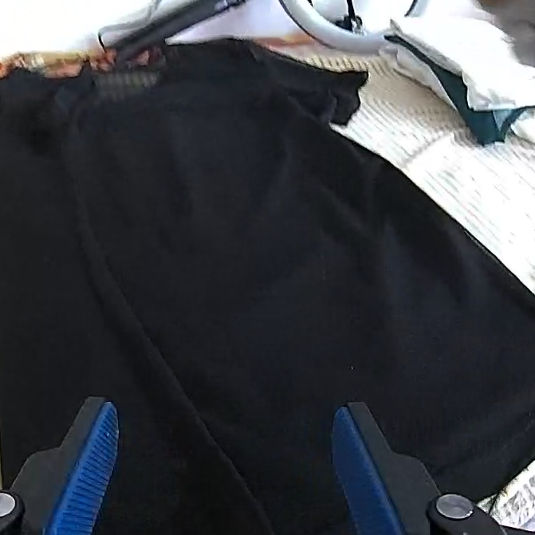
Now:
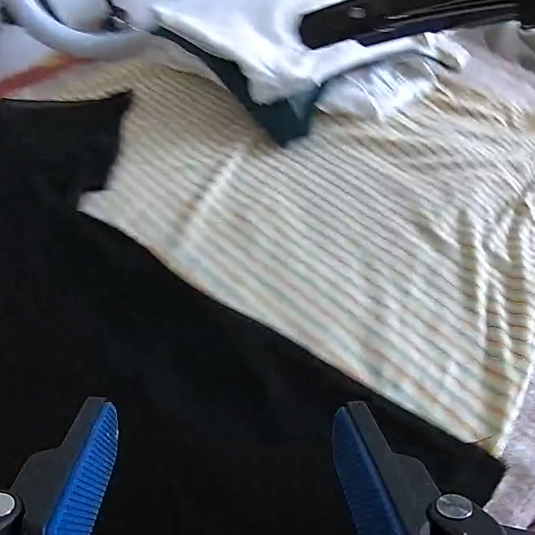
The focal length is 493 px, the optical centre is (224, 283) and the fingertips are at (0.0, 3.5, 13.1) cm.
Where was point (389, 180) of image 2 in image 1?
out of view
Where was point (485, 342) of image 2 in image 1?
out of view
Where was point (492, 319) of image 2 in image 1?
out of view
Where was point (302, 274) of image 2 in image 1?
[492, 222]
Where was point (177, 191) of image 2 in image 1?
[402, 145]
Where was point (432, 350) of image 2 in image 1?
out of view
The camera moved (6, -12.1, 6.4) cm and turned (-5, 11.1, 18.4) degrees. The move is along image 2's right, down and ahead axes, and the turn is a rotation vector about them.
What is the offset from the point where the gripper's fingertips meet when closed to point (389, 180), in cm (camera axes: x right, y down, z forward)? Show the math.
Same point in image 1: out of view, so can't triangulate
Depth by eye ≈ 33.8 cm
Right of the camera ≈ 12.0 cm
Down from the camera ≈ -7.5 cm
From the fingertips = (right, down, depth) - fingertips = (12.0, -7.5, 33.8) - (0.0, 3.5, 13.1) = (12.0, -11.0, 20.7) cm
Would closing now pinch that exact spot? no
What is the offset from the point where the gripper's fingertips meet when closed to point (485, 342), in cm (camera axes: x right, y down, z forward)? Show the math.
Same point in image 1: out of view, so can't triangulate
Depth by eye ≈ 24.8 cm
Right of the camera ≈ 14.7 cm
Down from the camera ≈ 3.3 cm
From the fingertips = (right, down, depth) - fingertips = (14.7, 3.3, 24.8) - (0.0, 3.5, 13.1) = (14.7, -0.2, 11.7) cm
Would closing now pinch that exact spot? no
